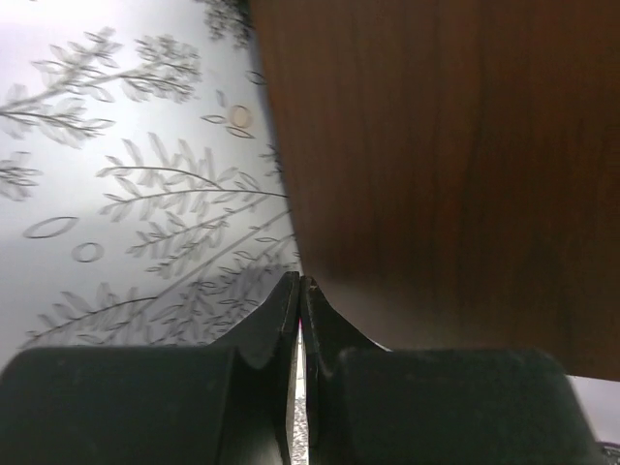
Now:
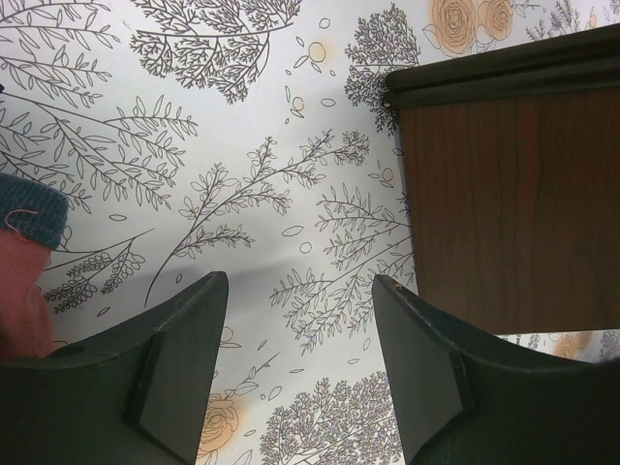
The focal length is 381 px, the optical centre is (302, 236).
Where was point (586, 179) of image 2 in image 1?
[567, 125]
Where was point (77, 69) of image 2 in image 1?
out of view
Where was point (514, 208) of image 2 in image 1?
[432, 177]
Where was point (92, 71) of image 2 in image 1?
out of view
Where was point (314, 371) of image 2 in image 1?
hidden
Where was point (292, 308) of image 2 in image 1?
hidden
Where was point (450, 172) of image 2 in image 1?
[332, 112]
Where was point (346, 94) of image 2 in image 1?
out of view
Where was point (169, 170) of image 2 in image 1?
out of view
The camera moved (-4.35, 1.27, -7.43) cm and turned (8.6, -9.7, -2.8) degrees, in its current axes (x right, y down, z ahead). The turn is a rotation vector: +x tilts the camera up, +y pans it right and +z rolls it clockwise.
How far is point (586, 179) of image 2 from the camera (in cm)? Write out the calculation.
In image 1: (567, 125)
Lens distortion: small
With the camera's turn undone = (567, 125) rotated by (-8.6, 9.7, 2.8) degrees = (670, 189)
Disparity in x = 670 - 586 = 84 px
Pixels from centre = 670 - 302 = 368 px
Depth = (focal length * move right - pixels from centre * move ahead) / disparity = (381 * (-4.35) - 368 * (-7.43)) / 84 = (-1657.35 - (-2734.24)) / 84 = 1076.89 / 84 = 12.8 cm
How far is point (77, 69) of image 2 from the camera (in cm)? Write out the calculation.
In image 1: out of view, so can't triangulate
Estimated depth: about 12.8 cm
